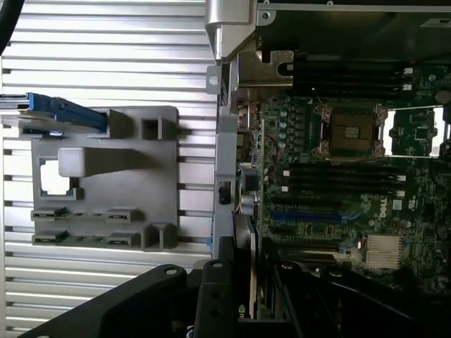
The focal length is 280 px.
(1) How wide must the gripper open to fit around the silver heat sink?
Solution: About 1.8 inches.
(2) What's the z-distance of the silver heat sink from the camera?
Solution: About 14.4 inches.
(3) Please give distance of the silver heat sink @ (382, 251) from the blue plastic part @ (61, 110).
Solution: About 16.5 inches.
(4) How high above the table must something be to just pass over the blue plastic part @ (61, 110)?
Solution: About 6.6 inches.
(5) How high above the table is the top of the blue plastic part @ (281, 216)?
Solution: About 0.8 inches.
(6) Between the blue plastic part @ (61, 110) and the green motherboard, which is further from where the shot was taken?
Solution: The green motherboard.
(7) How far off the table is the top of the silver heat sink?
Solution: About 1.1 inches.
